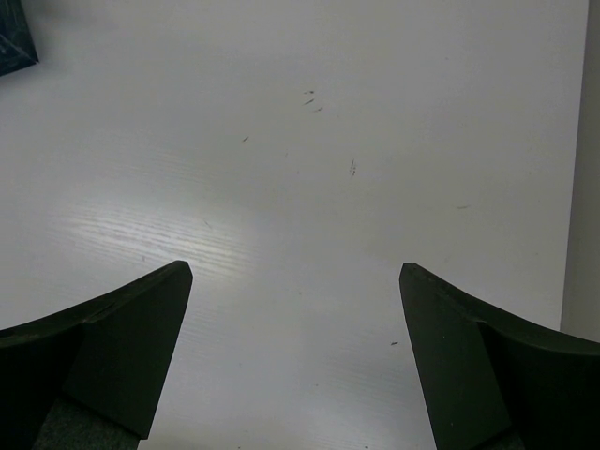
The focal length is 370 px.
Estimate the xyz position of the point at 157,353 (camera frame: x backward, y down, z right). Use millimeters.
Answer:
(-118, 43, -49)

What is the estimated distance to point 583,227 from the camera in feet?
1.238

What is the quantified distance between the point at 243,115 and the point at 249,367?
25.6 cm

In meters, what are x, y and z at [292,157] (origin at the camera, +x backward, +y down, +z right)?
(-0.386, -0.068, -0.017)

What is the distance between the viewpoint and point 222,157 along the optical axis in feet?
1.263

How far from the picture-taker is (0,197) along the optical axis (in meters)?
0.375

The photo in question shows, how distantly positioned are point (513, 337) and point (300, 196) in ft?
1.028

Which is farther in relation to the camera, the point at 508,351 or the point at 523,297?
the point at 523,297

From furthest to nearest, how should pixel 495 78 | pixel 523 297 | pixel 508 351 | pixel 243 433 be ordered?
pixel 495 78 → pixel 523 297 → pixel 243 433 → pixel 508 351

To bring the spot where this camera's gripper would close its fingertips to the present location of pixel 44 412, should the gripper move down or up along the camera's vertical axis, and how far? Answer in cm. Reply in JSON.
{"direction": "down", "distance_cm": 1.8}

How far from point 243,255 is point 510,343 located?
0.315 meters

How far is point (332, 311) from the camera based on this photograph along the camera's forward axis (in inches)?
14.06

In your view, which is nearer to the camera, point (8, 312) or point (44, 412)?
point (44, 412)

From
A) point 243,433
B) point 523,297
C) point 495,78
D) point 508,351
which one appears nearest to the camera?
point 508,351

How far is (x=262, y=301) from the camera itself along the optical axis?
14.11 inches

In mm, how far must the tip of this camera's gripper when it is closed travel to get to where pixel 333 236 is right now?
224

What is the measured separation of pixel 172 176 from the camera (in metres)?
0.381

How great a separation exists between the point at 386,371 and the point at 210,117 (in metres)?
0.314

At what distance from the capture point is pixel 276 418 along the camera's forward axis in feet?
1.113

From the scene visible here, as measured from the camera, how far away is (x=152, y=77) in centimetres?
40.1

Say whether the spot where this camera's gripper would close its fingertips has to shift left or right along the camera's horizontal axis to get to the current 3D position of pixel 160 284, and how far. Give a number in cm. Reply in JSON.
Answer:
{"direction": "left", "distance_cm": 4.3}

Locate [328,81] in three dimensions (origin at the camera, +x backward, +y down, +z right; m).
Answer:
(-0.402, -0.155, 0.022)

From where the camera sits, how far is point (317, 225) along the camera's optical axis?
0.373m

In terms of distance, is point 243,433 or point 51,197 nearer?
point 243,433

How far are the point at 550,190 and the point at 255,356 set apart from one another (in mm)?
346

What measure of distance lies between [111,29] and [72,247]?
0.249 meters

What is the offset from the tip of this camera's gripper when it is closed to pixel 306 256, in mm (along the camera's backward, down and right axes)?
(-218, 15, 4)
